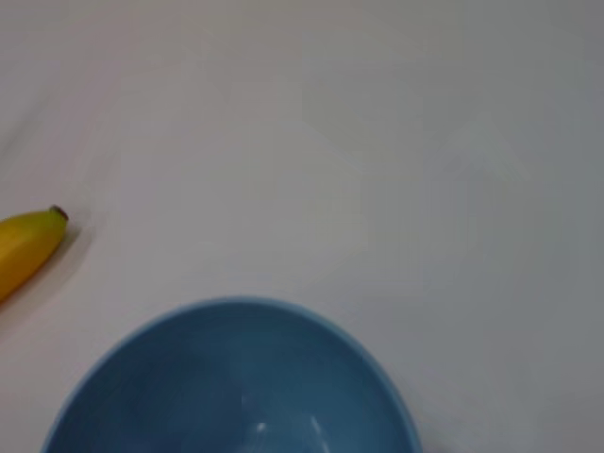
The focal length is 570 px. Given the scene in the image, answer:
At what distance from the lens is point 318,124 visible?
360 millimetres

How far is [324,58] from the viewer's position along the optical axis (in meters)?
0.384

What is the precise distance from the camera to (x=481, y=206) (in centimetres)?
31.0

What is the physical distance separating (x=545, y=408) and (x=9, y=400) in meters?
0.277

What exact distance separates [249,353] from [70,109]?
269 millimetres

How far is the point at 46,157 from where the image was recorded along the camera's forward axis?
0.400 m

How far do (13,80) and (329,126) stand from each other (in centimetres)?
26.2

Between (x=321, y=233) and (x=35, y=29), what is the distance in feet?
1.039

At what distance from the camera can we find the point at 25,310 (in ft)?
1.130

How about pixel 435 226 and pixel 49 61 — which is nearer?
pixel 435 226

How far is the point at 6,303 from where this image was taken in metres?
0.350

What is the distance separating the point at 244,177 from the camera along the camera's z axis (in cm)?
35.3

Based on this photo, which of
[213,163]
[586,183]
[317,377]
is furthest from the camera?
[213,163]

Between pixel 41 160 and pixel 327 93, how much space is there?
202 mm

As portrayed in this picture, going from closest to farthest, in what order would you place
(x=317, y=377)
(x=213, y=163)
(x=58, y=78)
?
(x=317, y=377), (x=213, y=163), (x=58, y=78)

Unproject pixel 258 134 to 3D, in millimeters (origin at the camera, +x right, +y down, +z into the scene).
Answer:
(-32, -60, 367)

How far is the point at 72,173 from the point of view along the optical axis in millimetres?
387

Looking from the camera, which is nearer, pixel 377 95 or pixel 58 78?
pixel 377 95

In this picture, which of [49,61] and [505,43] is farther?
[49,61]

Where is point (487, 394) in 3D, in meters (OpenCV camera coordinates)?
(0.082, 0.077, 0.264)

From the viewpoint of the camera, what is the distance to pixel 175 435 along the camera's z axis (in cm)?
24.4

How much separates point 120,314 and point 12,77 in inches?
9.36

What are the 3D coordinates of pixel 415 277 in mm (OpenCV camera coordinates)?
(56, 26, 299)
